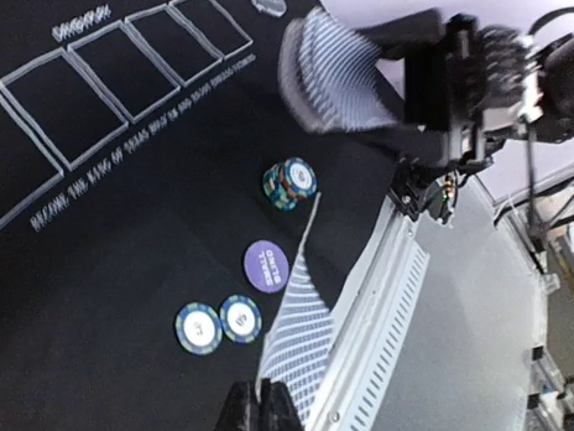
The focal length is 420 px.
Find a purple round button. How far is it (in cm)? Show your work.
Pixel: (265, 260)
Endpoints: (266, 240), (266, 291)
Size in pixels = 291 - 240 = 51 px
Actual size: about 4.6 cm
Depth = focal length * actual size / size in pixels = 420 * 4.6 / 51 = 37.9 cm
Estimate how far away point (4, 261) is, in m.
0.242
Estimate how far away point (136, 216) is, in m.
0.317
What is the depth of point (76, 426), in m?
0.222
